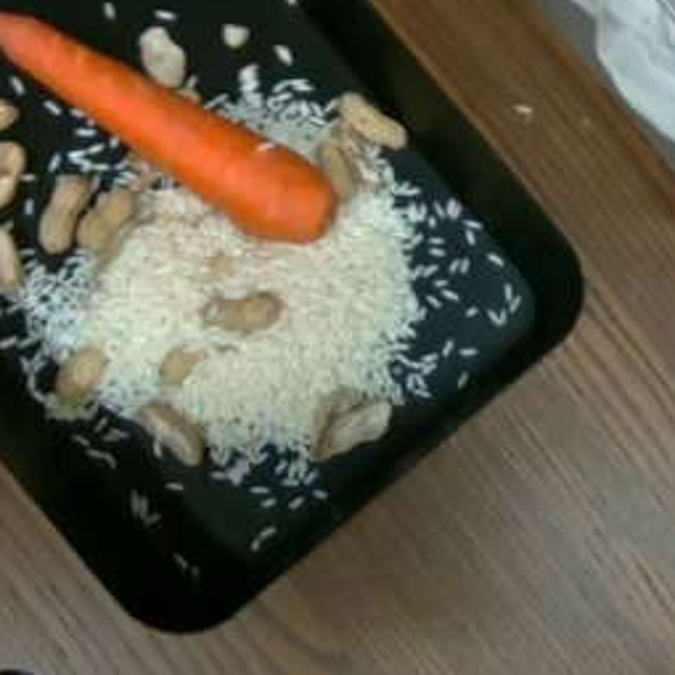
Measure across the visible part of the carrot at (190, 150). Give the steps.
Physical size ≈ 12.6 cm
Opposite edges: (9, 57), (326, 221)
Apparent size = √((326 - 9)² + (221 - 57)²) = 357 px
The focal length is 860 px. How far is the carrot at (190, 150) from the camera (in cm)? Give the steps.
Distance from the camera = focal length · physical size / apparent size = 860 · 12.6 / 357 = 30.4 cm
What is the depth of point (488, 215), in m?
0.314
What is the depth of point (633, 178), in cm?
32.7
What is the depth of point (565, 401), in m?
0.323
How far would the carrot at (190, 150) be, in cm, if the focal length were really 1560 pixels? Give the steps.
Distance from the camera = focal length · physical size / apparent size = 1560 · 12.6 / 357 = 55.1 cm
